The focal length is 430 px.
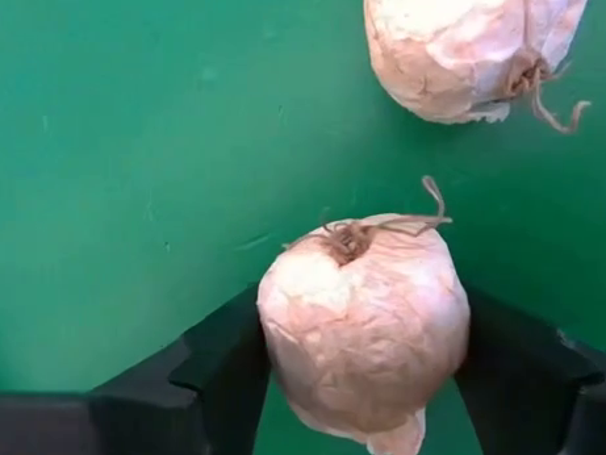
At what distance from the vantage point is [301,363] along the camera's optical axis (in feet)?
0.259

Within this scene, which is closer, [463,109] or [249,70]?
[463,109]

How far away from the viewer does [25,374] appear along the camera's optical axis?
14.5 centimetres

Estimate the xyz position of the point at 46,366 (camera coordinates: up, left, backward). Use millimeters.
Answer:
(-46, 85, -142)

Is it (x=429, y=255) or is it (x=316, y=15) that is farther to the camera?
(x=316, y=15)

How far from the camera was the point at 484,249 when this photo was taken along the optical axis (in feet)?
0.358

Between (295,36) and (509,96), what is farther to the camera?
(295,36)

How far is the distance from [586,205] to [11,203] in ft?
0.545

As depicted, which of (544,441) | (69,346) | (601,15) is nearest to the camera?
(544,441)

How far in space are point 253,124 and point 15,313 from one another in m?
0.103

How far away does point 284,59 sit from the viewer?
0.370ft

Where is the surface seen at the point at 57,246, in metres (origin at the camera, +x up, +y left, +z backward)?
(-0.006, 0.077, -0.135)

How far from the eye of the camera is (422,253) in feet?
0.268

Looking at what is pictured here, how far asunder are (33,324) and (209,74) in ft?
0.328

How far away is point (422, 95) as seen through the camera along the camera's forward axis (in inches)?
3.14

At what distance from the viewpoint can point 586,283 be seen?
0.105 m

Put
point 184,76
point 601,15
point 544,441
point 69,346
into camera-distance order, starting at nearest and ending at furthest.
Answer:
point 544,441 < point 601,15 < point 184,76 < point 69,346

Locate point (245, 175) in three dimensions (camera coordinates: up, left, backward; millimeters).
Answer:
(14, 16, -119)

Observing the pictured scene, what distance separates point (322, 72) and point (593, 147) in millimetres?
69

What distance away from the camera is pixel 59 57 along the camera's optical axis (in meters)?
0.126

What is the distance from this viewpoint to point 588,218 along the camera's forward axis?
0.103 meters

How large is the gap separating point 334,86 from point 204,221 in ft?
0.172
